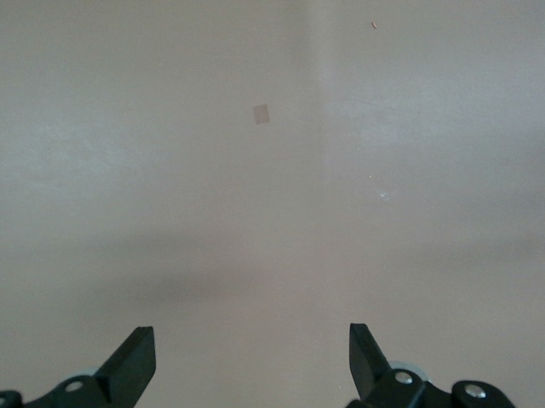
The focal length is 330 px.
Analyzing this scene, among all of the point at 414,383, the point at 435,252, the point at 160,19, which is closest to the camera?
the point at 414,383

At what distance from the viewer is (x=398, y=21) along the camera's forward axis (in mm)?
527

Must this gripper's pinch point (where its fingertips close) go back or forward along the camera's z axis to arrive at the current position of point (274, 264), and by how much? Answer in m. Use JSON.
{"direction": "forward", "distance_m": 0.414}

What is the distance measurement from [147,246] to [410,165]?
1.551 ft

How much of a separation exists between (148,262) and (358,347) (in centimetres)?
51.7

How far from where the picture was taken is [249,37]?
0.530m

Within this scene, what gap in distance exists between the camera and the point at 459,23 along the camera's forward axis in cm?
52.7

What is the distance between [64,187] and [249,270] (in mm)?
349

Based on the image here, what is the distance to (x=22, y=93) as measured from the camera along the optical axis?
0.540m

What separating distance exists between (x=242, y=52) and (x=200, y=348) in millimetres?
519

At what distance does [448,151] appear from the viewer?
1.811 feet

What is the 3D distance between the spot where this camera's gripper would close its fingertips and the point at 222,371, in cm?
50.8

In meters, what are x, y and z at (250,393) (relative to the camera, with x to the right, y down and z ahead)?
(-0.045, 0.347, 0.609)

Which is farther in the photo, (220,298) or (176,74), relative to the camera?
(220,298)

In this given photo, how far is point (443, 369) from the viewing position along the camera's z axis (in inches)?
23.72

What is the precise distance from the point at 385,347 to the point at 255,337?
23.8 centimetres

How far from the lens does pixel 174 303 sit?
587 mm

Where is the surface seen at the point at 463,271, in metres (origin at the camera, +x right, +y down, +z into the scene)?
(0.333, 0.113, 0.579)

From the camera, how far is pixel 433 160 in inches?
21.81

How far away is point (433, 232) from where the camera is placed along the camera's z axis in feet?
1.870

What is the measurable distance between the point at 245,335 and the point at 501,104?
591 millimetres

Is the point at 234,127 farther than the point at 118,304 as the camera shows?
No

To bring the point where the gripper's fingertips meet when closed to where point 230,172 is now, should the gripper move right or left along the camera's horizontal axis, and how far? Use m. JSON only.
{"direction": "left", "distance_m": 0.065}

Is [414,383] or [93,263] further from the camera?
[93,263]

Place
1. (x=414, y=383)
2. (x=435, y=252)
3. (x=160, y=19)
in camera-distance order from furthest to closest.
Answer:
(x=435, y=252)
(x=160, y=19)
(x=414, y=383)

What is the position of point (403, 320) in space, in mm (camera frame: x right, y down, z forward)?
(230, 202, 591)

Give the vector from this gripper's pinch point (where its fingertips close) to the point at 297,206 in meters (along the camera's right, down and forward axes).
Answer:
(0.049, -0.063, 0.400)
